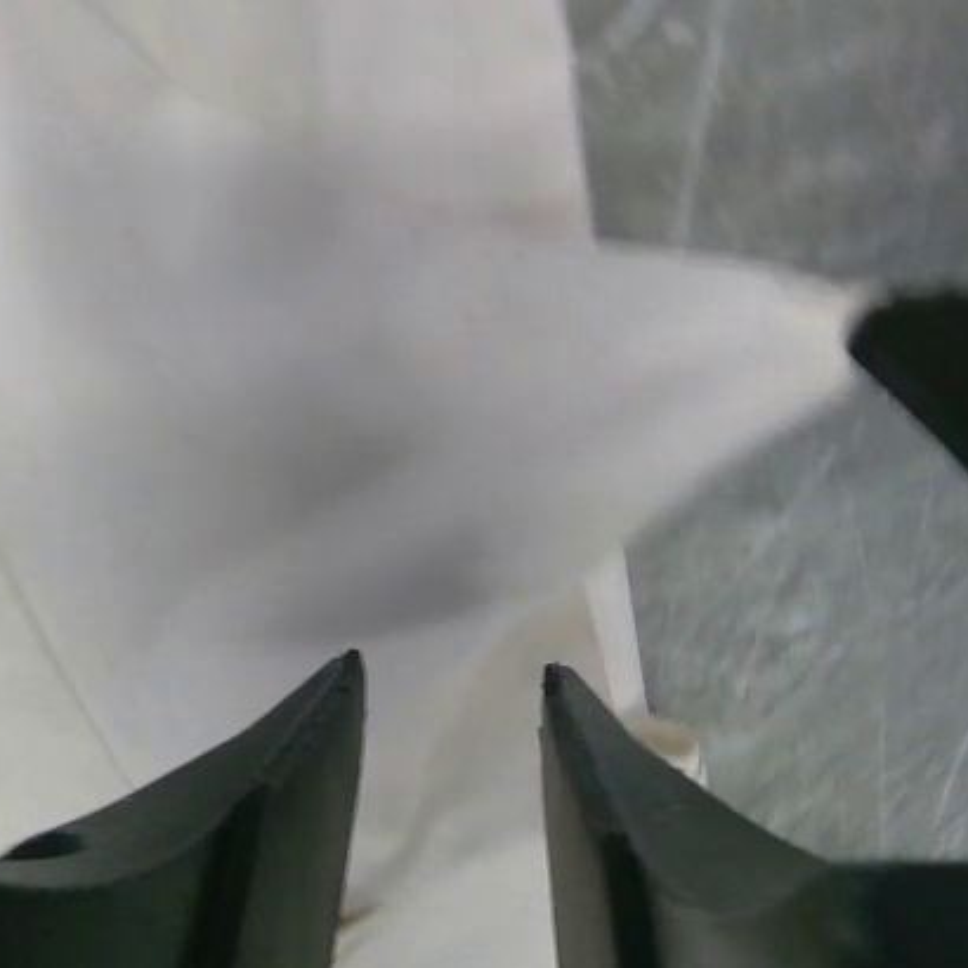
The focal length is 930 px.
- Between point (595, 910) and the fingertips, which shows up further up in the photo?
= the fingertips
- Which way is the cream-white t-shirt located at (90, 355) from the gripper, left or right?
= left
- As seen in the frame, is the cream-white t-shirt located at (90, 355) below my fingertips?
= no
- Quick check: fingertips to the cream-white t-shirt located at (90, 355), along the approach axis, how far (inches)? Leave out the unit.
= 2
